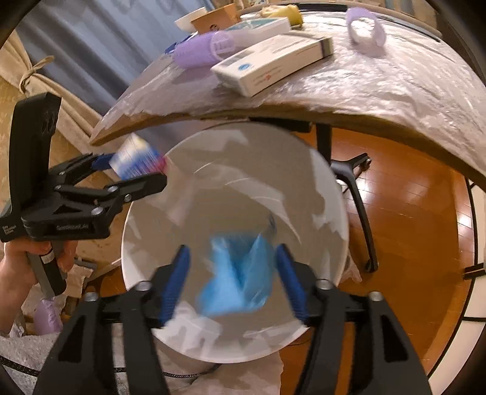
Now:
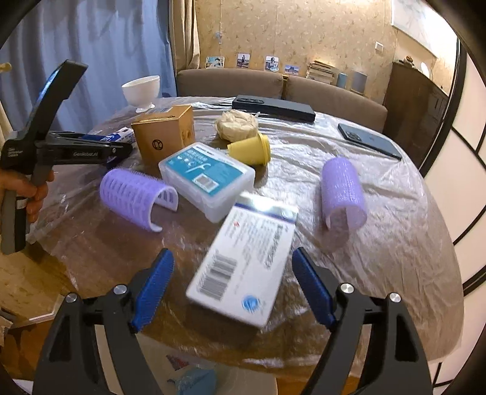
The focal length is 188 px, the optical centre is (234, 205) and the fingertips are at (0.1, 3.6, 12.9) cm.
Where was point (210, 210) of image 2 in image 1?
[255, 36]
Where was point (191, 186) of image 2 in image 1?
[241, 30]
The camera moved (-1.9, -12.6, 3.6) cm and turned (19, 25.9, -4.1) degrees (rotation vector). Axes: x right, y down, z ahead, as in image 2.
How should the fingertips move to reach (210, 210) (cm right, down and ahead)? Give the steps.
Match in image 1: (255, 36)
Lens distortion: too large to triangulate
Depth by eye ≈ 14.7 cm
Right of the camera = (x - centre x) · depth / focal length = (210 - 234) · 14.7 / 188 = -1.9 cm
Down from the camera = (y - centre y) · depth / focal length = (210 - 205) · 14.7 / 188 = 0.4 cm
Offset = (right, down, depth) - fingertips = (-1.9, 0.4, 14.7) - (0.1, 3.6, 12.9) = (-2.0, -3.2, 1.8) cm
Is that point where the fingertips would close? no
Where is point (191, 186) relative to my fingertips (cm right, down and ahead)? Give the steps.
Match in image 1: (241, 30)
Lens distortion: too large to triangulate
Depth by eye ≈ 14.9 cm
Right of the camera = (x - centre x) · depth / focal length = (191 - 234) · 14.9 / 188 = -3.4 cm
Down from the camera = (y - centre y) · depth / focal length = (186 - 205) · 14.9 / 188 = -1.5 cm
Offset = (right, down, depth) - fingertips = (-3.4, -1.5, 14.9) - (0.1, 3.6, 12.9) = (-3.5, -5.1, 2.0) cm
Is that point where the fingertips would close? no
